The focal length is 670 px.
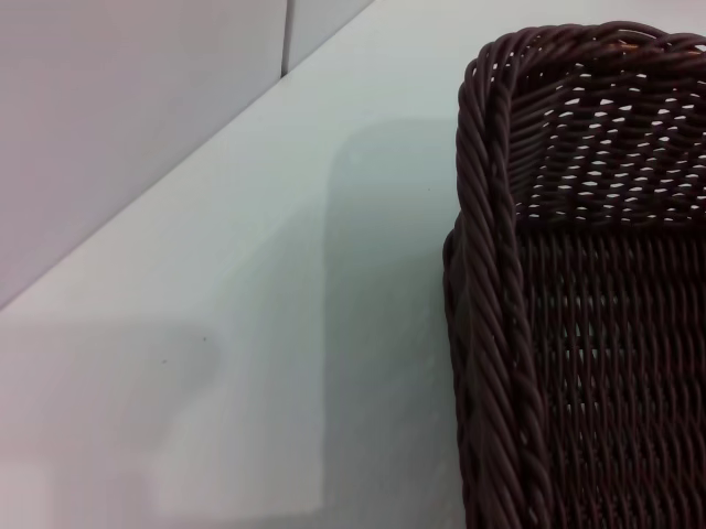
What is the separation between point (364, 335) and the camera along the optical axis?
0.28 metres

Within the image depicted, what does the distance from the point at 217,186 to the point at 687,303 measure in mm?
218

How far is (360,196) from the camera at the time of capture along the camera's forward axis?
1.027 ft

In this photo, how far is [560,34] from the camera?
0.23 meters

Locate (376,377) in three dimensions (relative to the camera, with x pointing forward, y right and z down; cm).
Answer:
(27.7, 1.3, 4.5)

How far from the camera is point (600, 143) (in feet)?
0.89

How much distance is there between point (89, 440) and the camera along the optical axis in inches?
9.87

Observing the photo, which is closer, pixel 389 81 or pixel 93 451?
pixel 93 451

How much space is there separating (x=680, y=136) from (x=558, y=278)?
0.07 meters

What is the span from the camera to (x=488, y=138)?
206 millimetres

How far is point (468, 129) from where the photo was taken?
0.666 ft

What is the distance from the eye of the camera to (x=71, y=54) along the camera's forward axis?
210 millimetres

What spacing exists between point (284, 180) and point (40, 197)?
107 mm

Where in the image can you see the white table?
[244, 332]

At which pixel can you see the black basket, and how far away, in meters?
(552, 277), 0.301 meters

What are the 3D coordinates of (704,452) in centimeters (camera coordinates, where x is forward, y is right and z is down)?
(27.5, 14.5, 7.5)

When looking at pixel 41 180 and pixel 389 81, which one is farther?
pixel 389 81

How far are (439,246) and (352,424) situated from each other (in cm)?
9.2
